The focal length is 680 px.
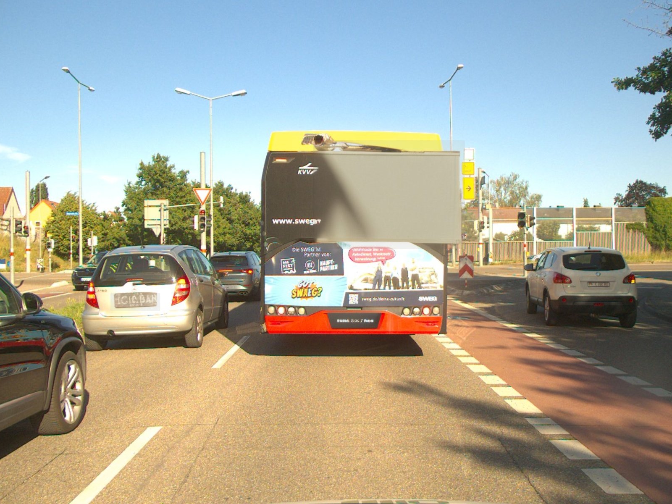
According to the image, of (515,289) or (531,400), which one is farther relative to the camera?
(515,289)

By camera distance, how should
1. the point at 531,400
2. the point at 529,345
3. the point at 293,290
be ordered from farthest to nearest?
the point at 529,345, the point at 293,290, the point at 531,400

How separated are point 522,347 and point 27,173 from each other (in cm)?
4120

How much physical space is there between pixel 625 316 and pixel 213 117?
78.9ft

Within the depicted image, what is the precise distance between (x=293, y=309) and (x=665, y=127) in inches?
416

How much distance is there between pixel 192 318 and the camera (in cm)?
1045

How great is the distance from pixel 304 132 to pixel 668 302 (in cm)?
1280

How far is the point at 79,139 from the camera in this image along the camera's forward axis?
147 feet

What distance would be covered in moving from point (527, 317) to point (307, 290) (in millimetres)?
7810

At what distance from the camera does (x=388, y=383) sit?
7.83 meters

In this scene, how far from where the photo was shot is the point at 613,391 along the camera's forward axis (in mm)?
7379

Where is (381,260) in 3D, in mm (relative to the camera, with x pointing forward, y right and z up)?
(9071, 608, -105)

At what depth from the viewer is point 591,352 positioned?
10.1 meters

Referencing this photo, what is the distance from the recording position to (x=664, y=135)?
15.1m

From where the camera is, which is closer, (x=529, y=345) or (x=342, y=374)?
(x=342, y=374)

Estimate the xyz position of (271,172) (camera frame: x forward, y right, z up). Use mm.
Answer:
(9091, -858, 1007)

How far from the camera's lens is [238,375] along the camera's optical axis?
834cm

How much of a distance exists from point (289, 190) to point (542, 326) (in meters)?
7.03

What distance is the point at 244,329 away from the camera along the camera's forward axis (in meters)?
13.0

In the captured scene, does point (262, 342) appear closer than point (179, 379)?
No

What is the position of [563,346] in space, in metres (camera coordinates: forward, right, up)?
(10.81, 3.66, -1.45)

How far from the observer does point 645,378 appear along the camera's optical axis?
8.14 metres

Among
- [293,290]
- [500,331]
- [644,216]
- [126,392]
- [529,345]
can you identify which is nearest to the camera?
[126,392]
